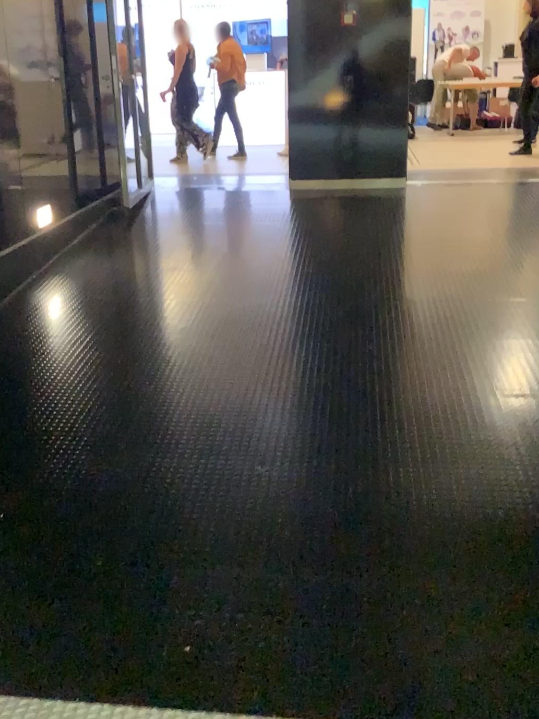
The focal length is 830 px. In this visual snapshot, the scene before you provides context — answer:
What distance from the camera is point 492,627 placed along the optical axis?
2.30 metres

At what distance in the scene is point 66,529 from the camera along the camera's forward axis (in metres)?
2.74

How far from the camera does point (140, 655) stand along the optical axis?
222cm

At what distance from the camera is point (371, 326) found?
4371 millimetres

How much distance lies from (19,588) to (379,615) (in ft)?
3.43

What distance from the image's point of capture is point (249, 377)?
12.6ft

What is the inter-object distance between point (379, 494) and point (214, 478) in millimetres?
584

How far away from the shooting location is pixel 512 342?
415 centimetres

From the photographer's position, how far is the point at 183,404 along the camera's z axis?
3588mm

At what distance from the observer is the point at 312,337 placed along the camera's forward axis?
13.9ft

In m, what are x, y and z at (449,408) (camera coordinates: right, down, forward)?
(0.74, 0.20, 3.49)

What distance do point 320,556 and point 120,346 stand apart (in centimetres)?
201

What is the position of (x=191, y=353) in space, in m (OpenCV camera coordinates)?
(-0.39, -0.03, 4.12)

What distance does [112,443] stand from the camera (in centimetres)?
328

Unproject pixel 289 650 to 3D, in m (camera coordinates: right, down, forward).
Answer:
(0.05, 0.76, 2.23)

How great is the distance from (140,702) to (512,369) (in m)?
2.41
